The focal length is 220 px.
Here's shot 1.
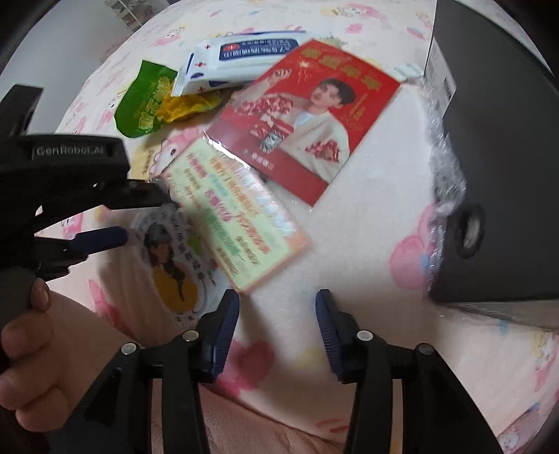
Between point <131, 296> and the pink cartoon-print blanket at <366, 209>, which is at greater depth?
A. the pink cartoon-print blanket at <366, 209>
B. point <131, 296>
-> B
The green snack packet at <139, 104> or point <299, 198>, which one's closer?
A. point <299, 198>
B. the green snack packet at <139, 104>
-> A
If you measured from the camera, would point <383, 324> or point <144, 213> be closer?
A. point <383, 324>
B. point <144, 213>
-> A
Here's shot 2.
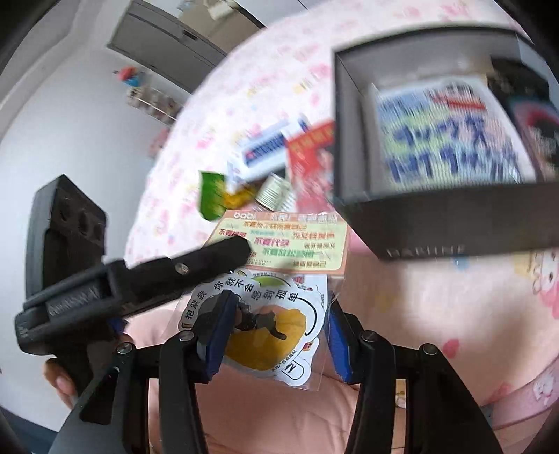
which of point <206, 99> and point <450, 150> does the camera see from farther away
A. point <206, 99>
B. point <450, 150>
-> A
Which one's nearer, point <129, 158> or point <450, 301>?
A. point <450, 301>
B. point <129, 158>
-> A
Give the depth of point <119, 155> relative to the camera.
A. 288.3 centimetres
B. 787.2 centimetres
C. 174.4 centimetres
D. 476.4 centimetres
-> C
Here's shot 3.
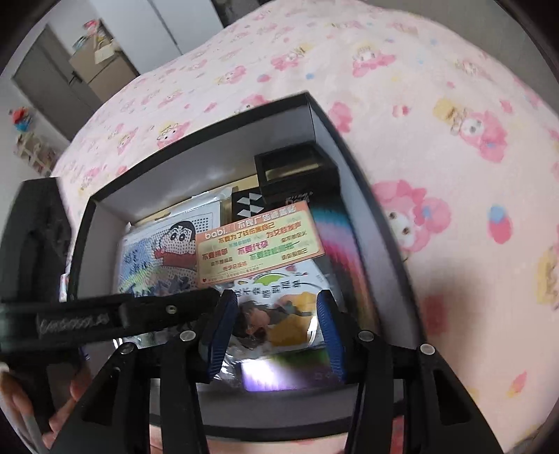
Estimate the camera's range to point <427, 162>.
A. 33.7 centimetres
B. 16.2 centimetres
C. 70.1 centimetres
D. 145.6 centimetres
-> B
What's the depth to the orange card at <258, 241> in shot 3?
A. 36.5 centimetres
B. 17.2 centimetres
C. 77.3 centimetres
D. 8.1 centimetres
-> B
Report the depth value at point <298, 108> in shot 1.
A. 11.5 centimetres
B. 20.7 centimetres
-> A
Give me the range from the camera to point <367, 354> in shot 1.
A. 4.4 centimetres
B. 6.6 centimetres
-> B
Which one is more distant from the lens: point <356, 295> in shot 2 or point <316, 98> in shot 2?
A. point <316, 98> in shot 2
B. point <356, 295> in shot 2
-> A
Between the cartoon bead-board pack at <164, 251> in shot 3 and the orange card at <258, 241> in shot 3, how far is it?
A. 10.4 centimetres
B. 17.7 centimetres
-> A
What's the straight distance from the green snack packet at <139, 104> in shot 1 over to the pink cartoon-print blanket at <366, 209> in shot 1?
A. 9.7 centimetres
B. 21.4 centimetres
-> B
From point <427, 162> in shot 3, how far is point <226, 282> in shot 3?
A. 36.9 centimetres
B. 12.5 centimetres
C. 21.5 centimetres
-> C
